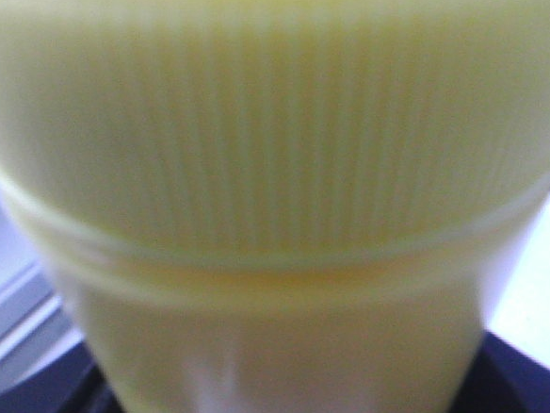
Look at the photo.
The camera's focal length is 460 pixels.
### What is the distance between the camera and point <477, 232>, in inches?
3.1 inches

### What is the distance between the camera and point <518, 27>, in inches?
2.6 inches

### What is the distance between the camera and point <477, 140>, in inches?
2.6 inches

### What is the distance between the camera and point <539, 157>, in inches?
4.0 inches

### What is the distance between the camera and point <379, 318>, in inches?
2.5 inches

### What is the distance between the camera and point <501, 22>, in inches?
2.4 inches

